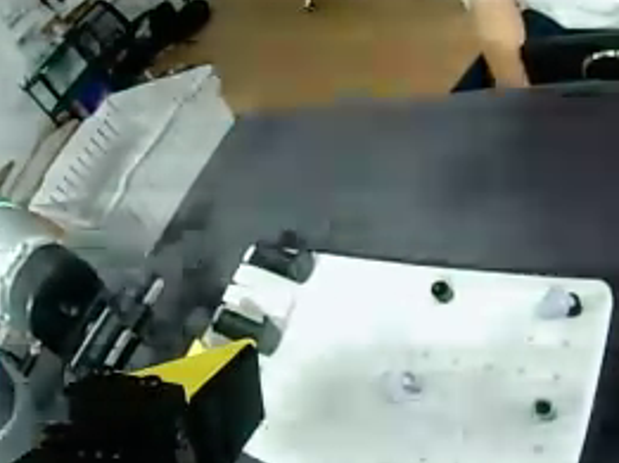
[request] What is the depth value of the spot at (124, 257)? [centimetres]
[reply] 60.3cm.
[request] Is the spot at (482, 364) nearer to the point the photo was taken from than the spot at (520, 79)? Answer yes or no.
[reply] Yes.
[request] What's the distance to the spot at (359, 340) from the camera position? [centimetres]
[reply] 32.1cm.
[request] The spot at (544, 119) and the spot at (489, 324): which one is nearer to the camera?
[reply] The spot at (489, 324).
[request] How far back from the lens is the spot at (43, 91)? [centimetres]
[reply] 340.3cm.
